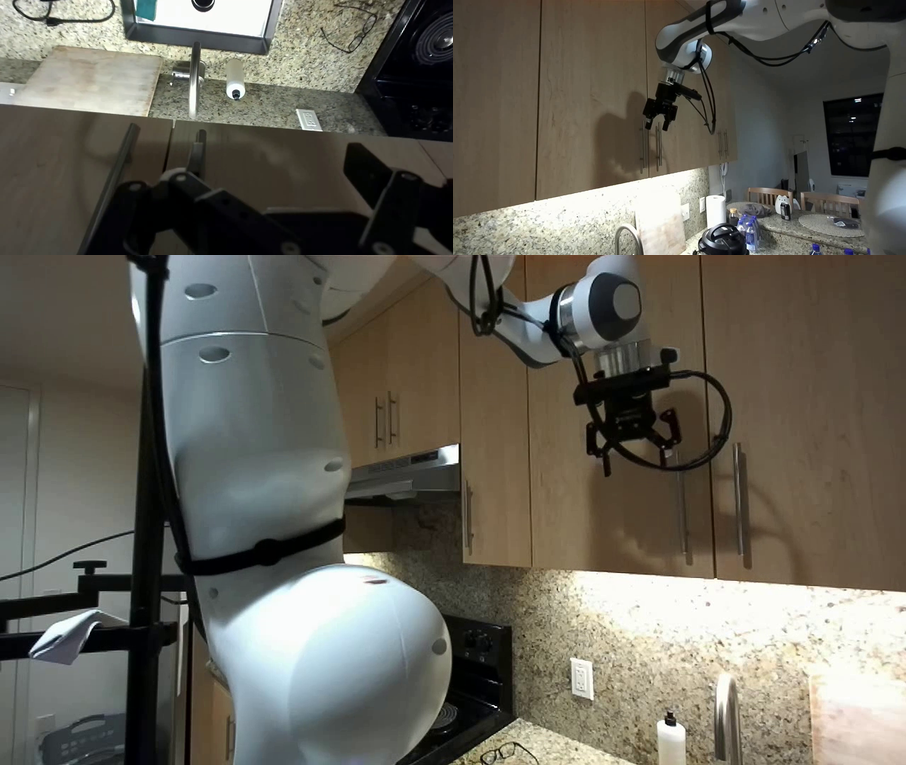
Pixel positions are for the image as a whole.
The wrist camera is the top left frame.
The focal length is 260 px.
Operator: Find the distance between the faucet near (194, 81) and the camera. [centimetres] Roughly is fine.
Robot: The depth of the faucet near (194, 81) is 65 centimetres.
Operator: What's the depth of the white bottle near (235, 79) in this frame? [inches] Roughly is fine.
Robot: In camera coordinates, the white bottle near (235, 79) has a depth of 34 inches.
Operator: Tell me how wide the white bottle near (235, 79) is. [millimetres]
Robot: In reality, the white bottle near (235, 79) is 60 millimetres wide.
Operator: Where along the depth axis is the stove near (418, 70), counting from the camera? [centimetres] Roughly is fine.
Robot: The range from the camera to the stove near (418, 70) is 96 centimetres.
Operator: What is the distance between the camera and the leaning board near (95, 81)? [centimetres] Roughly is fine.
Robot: Measured from the camera, the leaning board near (95, 81) is 83 centimetres away.
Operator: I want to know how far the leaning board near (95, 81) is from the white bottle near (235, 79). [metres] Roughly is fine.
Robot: The vector from the leaning board near (95, 81) to the white bottle near (235, 79) has a length of 0.45 metres.
